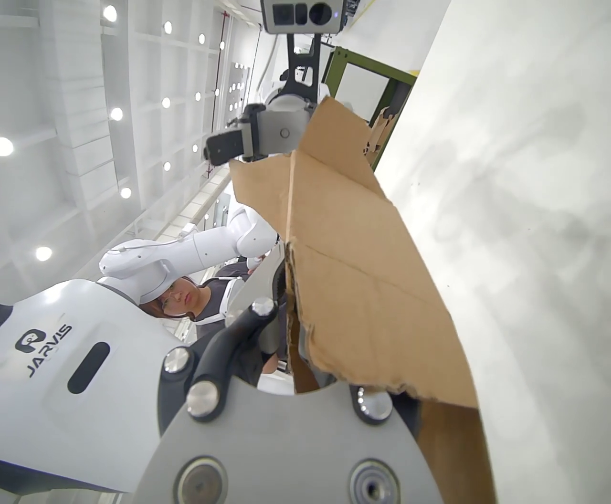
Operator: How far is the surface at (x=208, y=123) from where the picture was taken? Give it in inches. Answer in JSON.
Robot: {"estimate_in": 268.6}
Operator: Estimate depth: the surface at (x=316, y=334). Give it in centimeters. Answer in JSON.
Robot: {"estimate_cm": 6.7}
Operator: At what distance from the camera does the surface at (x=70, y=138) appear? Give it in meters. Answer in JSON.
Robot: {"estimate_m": 3.477}
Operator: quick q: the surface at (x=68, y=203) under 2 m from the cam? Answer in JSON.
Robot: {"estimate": false}
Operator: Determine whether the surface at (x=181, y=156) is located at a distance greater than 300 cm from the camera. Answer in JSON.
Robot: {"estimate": true}
